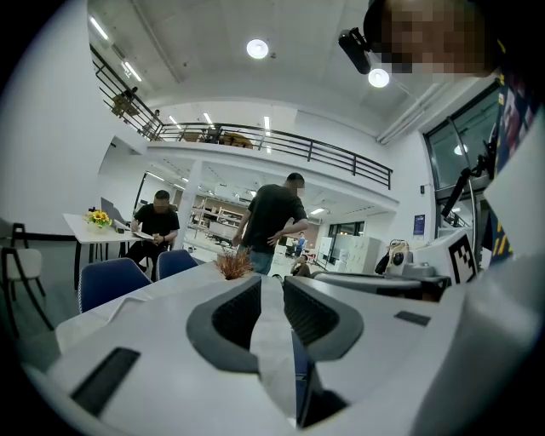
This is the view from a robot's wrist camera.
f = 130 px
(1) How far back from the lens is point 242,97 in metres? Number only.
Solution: 3.1
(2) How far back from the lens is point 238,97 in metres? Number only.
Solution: 3.1
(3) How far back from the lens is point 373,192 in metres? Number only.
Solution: 2.7
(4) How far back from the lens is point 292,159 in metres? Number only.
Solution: 2.7
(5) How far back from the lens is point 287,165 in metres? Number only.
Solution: 2.8
